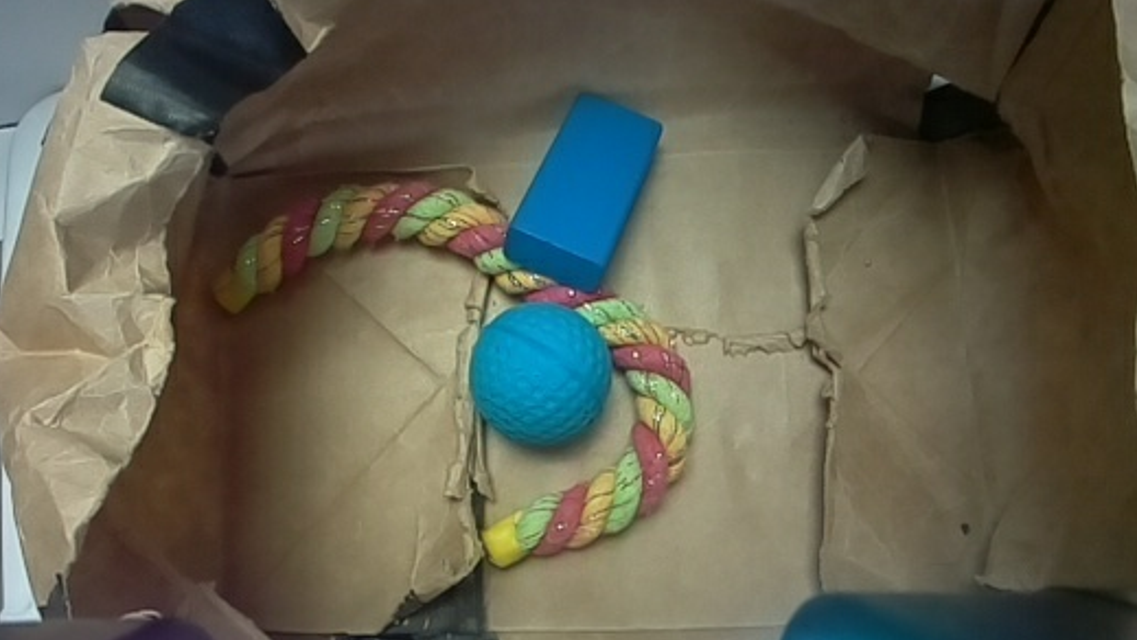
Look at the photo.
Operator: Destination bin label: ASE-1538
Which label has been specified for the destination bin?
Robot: The label is ASE-1538.
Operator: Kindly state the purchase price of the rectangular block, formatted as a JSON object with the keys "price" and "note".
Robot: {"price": null, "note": "The price cannot be determined from the photograph."}
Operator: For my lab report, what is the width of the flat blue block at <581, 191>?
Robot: 0.030 m
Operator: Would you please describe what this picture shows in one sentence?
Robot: The picture shows the inside of a torn brown paper bag containing a multicoloured twisted rope, a blue textured ball and a blue rectangular block.
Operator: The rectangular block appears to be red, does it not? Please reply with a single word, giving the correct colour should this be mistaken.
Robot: Blue
